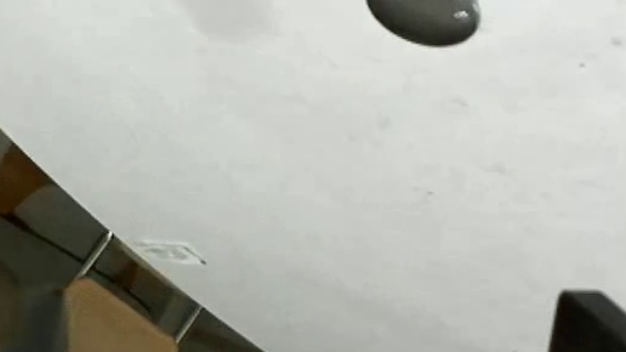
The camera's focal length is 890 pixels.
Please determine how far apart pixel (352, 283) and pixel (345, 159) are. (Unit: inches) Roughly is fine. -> 9in
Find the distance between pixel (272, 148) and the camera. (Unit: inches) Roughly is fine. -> 25in
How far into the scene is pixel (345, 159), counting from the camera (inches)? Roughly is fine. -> 24in
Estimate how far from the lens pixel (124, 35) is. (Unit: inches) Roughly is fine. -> 23in
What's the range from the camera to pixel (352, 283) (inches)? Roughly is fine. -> 32in
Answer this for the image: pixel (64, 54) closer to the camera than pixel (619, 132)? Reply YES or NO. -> NO
